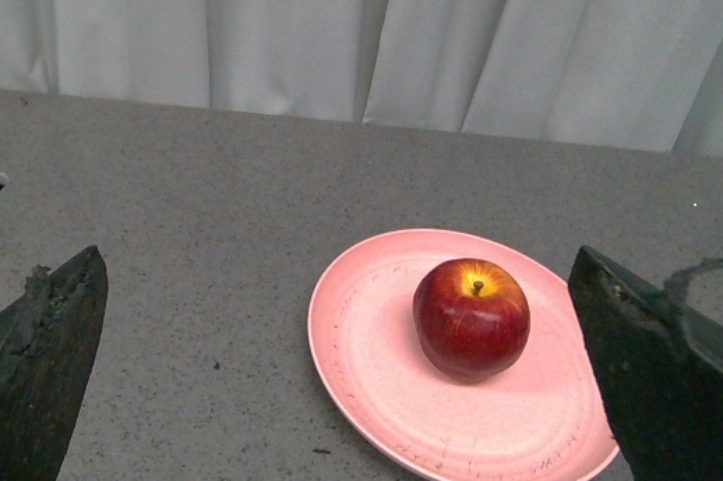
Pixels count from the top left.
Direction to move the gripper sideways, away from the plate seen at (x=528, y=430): left.
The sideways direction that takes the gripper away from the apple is left.
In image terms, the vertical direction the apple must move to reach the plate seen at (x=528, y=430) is down.
